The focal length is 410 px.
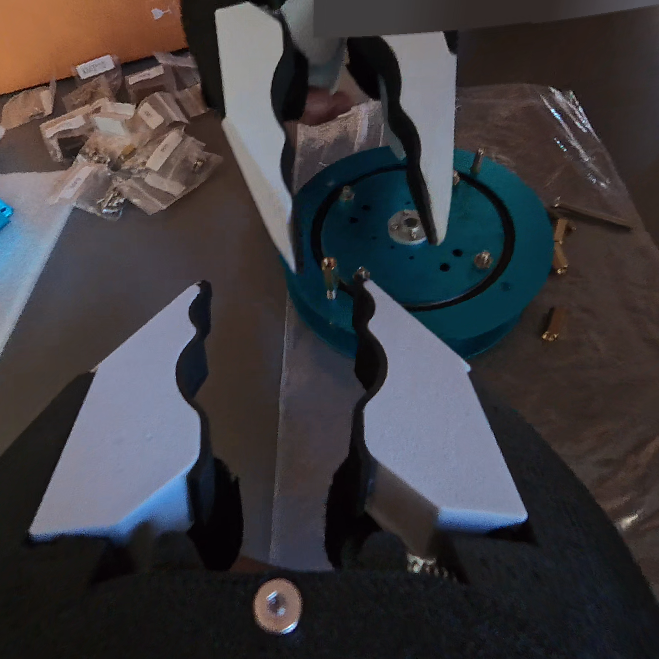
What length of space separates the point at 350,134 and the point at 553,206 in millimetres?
127

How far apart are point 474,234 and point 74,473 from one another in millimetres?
175

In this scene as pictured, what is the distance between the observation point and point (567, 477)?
0.075m

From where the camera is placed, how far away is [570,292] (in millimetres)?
201

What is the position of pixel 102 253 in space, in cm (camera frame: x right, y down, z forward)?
(-13.7, -4.5, 23.1)

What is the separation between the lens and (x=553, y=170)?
0.240m

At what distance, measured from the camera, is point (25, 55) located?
308 millimetres

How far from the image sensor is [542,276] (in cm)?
17.5

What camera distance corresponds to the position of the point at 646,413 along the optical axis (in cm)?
17.3

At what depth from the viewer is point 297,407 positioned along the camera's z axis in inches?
7.10

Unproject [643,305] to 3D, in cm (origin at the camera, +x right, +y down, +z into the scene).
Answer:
(13.6, -1.1, 19.6)

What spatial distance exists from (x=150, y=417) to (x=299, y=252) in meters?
0.097

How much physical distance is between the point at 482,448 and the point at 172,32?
1.302 ft

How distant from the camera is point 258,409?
7.11 inches

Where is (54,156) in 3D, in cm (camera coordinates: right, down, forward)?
(-20.3, -12.7, 27.7)

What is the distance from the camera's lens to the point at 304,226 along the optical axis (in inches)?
7.79

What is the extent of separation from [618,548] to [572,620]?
0.050ft

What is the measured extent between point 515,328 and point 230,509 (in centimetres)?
14.5
